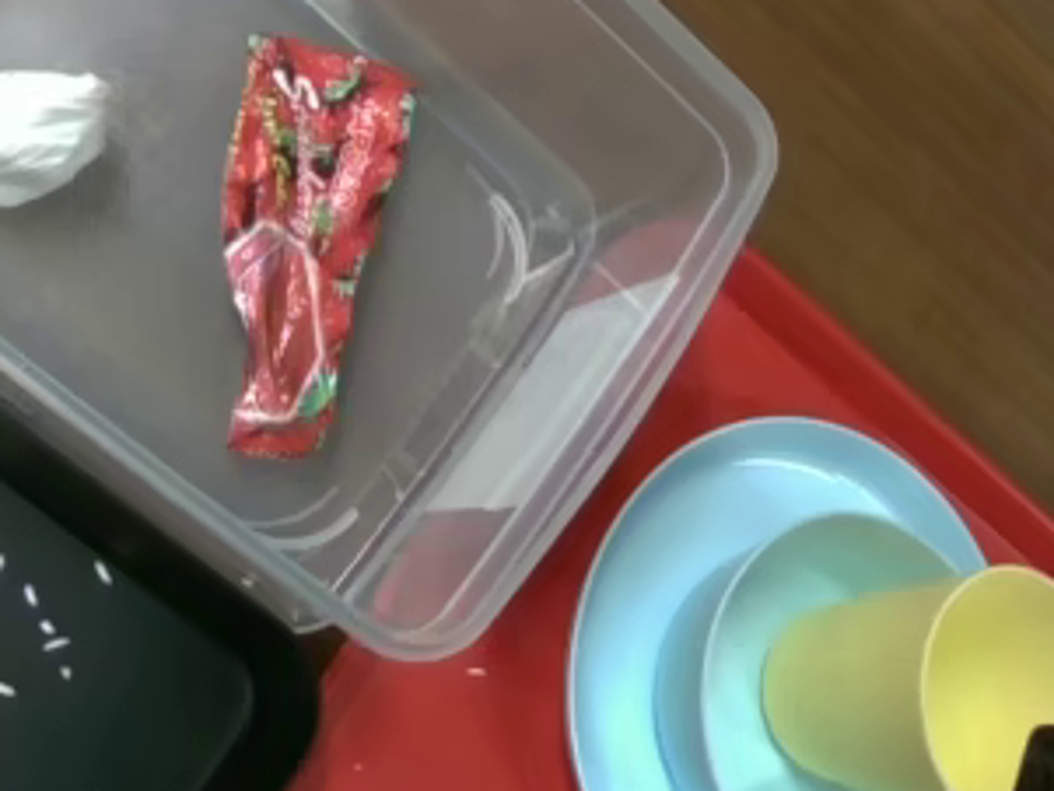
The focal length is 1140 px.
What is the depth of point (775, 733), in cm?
38.3
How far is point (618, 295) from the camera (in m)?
0.336
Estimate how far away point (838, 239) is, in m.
0.456
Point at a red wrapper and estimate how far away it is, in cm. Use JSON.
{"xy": [320, 131], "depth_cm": 36.1}
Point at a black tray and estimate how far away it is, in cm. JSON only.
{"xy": [166, 733], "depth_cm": 31.8}
